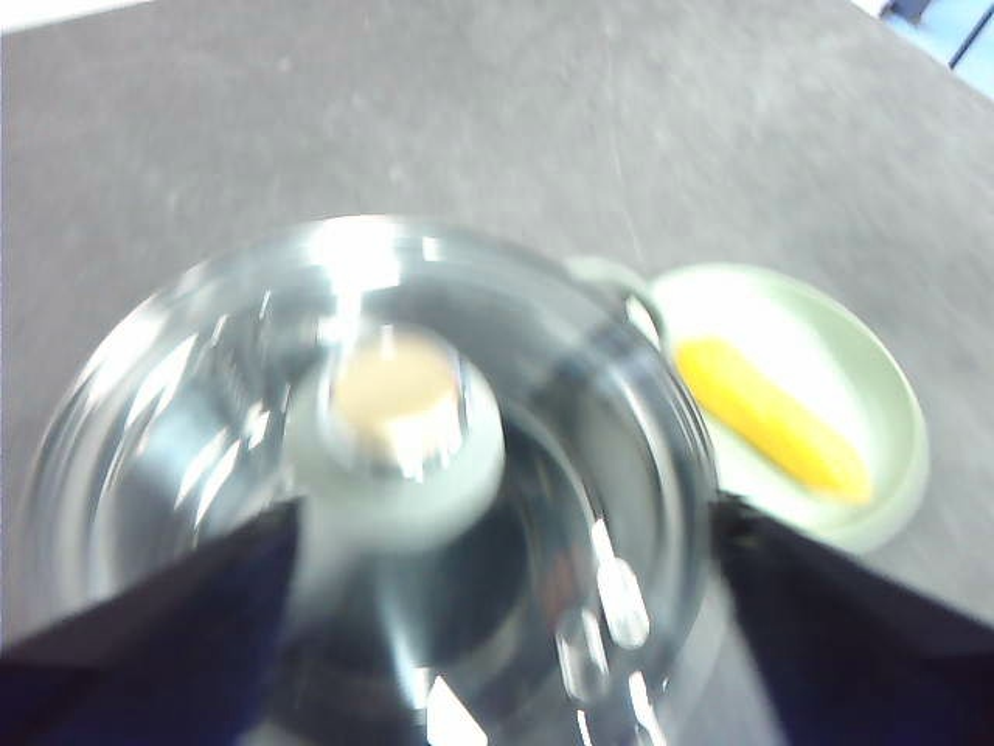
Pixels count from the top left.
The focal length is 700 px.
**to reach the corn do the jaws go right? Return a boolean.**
true

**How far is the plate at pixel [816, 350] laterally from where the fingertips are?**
For the plate: 21.0 centimetres right.

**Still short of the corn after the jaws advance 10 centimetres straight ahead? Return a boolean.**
true

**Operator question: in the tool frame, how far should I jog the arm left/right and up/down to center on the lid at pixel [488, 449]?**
Move 0.7 centimetres left and 3.1 centimetres down.

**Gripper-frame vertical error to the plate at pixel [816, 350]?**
Move 8.3 centimetres down.

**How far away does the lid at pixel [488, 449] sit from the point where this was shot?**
That's 22.8 centimetres.

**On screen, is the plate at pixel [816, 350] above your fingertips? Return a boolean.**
True.

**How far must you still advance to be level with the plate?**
34.4 centimetres along the approach axis.

